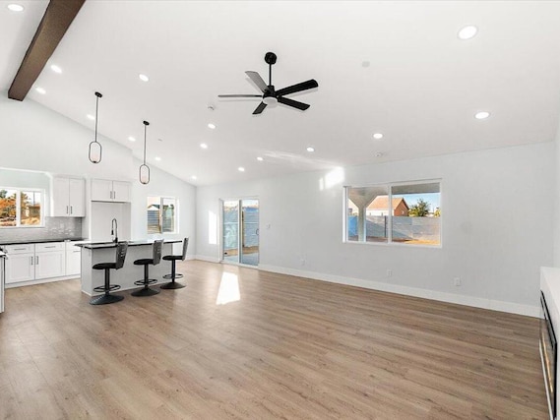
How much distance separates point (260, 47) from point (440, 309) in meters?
4.50

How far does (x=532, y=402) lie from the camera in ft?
7.92

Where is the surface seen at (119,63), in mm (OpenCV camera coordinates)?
(-2354, -2145, 4270)

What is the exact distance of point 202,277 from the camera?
685 cm

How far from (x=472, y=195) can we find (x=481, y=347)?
2.50m

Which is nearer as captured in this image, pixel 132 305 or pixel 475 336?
pixel 475 336

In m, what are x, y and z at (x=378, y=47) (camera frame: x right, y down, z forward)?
(0.99, -1.64, 3.06)

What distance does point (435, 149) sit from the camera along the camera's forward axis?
5041mm

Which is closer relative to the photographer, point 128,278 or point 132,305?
point 132,305

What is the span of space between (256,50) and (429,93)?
211 centimetres

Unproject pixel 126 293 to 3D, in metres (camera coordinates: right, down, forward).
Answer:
(-2.86, 1.55, 5.42)

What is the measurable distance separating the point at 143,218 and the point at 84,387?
6666 millimetres

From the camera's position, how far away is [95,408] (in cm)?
215

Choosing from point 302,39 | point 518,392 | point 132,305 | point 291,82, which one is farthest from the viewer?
point 132,305

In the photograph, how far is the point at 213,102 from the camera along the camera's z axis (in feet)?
15.5

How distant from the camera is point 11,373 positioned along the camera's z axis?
2604 millimetres

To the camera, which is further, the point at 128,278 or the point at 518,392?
the point at 128,278

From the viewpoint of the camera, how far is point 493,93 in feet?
11.4

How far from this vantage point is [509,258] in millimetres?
4608

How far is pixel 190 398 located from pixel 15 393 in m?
1.41

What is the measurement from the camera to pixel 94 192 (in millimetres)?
6956

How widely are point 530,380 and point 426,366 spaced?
2.72 ft

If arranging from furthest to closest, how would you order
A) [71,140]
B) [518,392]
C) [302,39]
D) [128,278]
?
[71,140]
[128,278]
[302,39]
[518,392]
